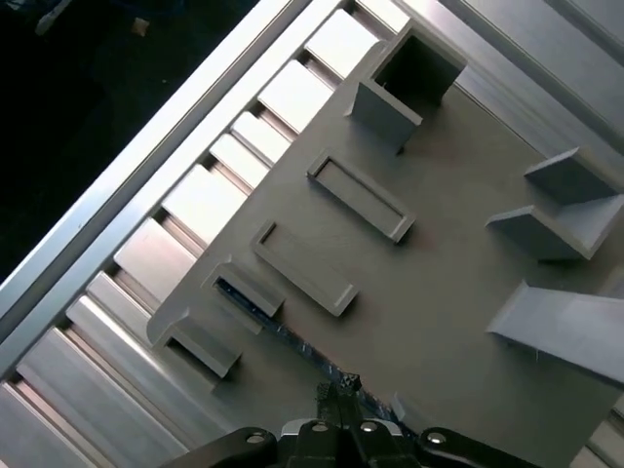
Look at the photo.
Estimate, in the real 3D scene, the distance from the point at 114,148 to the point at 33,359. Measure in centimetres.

about 96.0 cm

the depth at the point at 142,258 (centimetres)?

about 20.9 cm

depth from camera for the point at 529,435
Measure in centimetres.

about 20.0 cm

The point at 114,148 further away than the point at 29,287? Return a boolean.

true

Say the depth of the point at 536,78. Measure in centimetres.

about 21.3 cm

